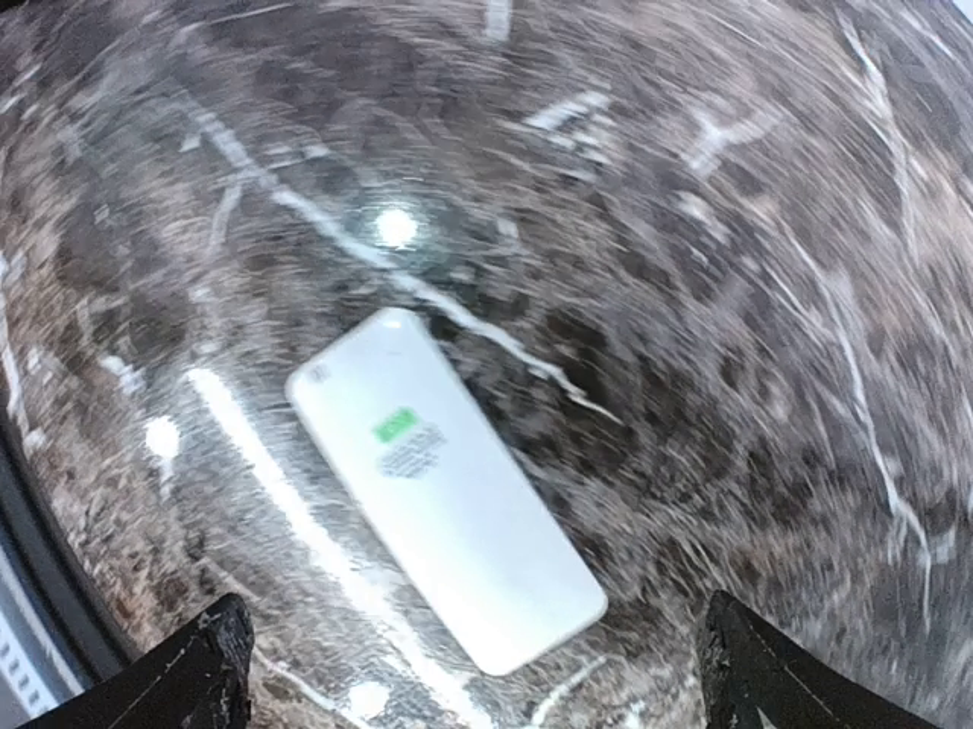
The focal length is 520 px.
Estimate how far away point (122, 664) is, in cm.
18.8
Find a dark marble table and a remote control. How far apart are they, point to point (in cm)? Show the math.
Dark marble table: at (730, 228), depth: about 20.3 cm
Remote control: at (449, 486), depth: about 17.8 cm
Gap in the image plane: about 15.8 cm
Depth gap = 20.3 - 17.8 = 2.5 cm
Total distance = sqrt(gap in the image plane^2 + depth gap^2) = sqrt(15.8^2 + 2.5^2) = 16.0 cm
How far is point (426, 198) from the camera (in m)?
0.208
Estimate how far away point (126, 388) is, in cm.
20.4
